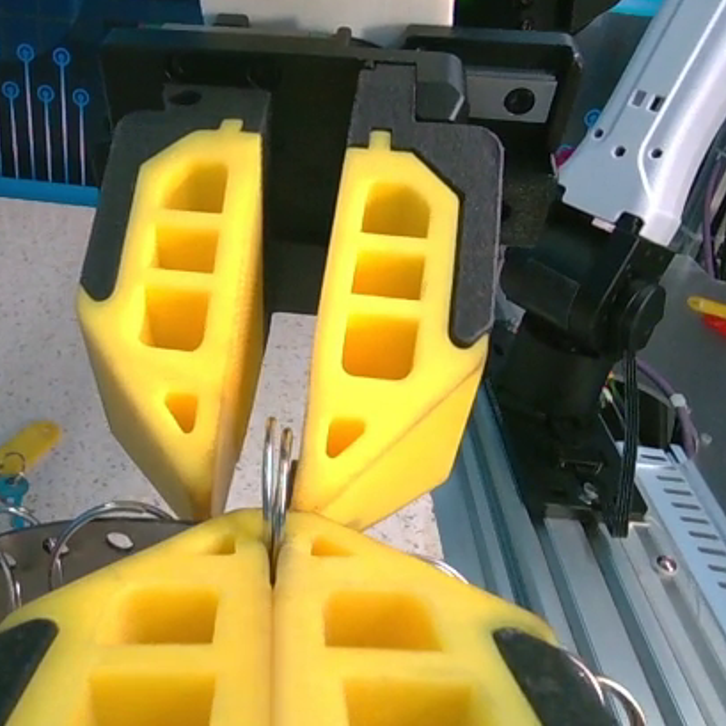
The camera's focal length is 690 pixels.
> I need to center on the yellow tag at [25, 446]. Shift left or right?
left
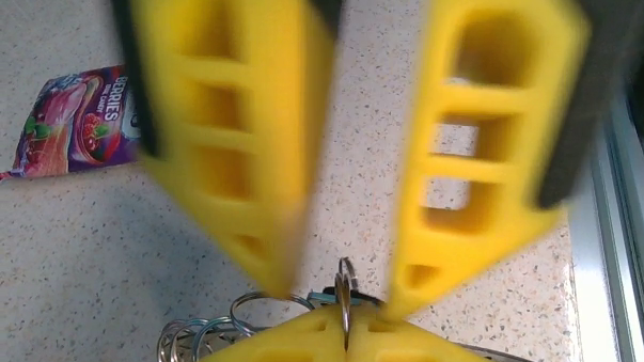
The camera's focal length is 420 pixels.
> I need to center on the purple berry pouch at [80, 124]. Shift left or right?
left
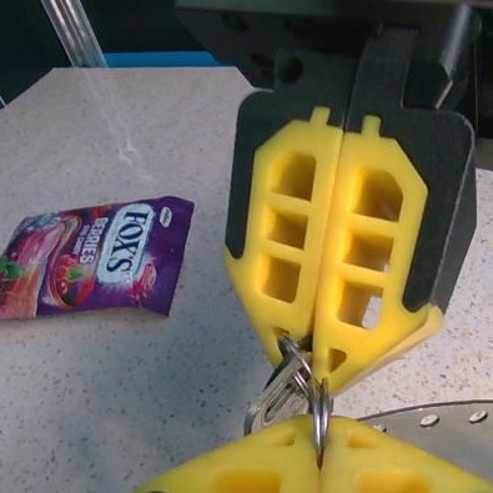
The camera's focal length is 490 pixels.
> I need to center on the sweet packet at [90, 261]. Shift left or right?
left
